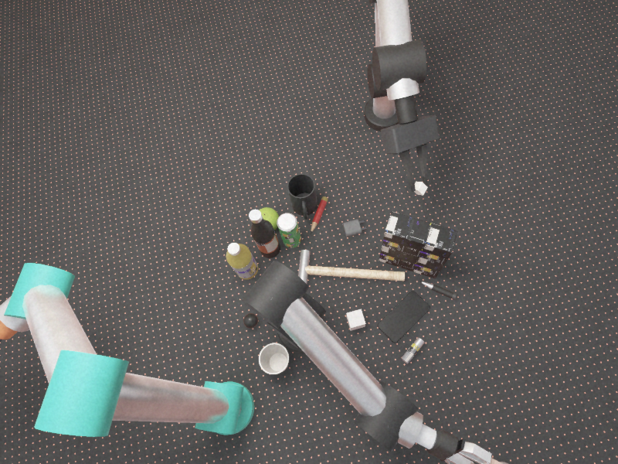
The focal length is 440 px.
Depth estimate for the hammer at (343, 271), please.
~120.4 centimetres.
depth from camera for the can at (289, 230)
~115.0 centimetres.
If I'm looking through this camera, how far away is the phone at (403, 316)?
~116.2 centimetres.
